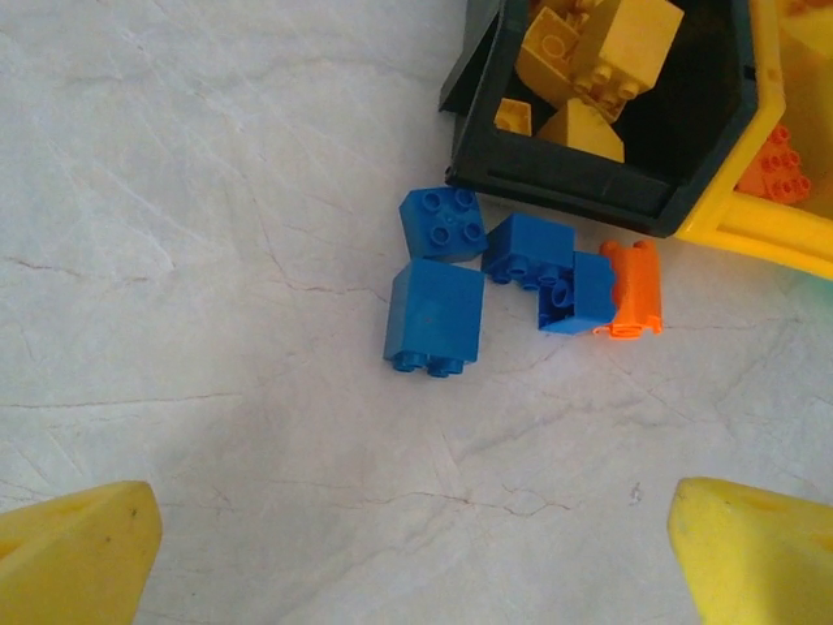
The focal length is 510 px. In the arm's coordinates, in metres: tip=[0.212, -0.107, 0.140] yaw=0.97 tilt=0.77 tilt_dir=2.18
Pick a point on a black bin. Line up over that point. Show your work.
Black bin: at (585, 195)
Where the gripper would land: (312, 474)
Offset right in the picture ≈ 0.112 m
Offset up in the picture ≈ 0.121 m
Picture right, in the arm's axes = (cos(yaw), sin(yaw)) = (cos(0.97), sin(0.97)) = (0.565, 0.825)
Picture up, in the arm's axes = (-sin(yaw), cos(yaw)) = (-0.825, 0.565)
Move = offset right · picture right + offset up · picture up = 0.112 · (0.565, 0.825) + 0.121 · (-0.825, 0.565) = (-0.037, 0.161) m
Target = tip + move = (0.212, -0.107) + (-0.037, 0.161) = (0.175, 0.054) m
Distance to move = √((-0.037)² + 0.161²) = 0.165 m
Lined up already (within 0.02 m)? 0.165 ≥ 0.02, so no
